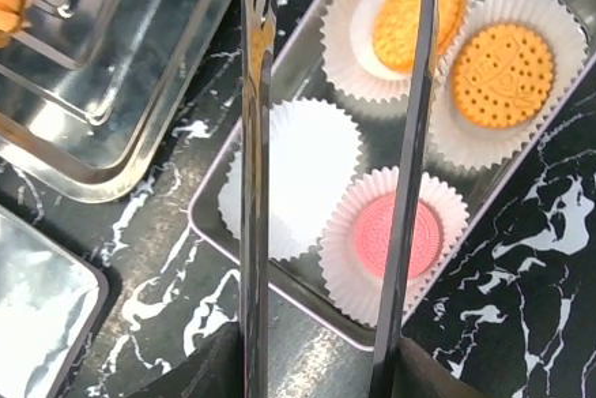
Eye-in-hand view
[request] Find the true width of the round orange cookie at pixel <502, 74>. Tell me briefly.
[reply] 1.9 inches or so.
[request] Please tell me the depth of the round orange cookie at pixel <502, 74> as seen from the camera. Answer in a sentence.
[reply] Its depth is about 10.1 inches.
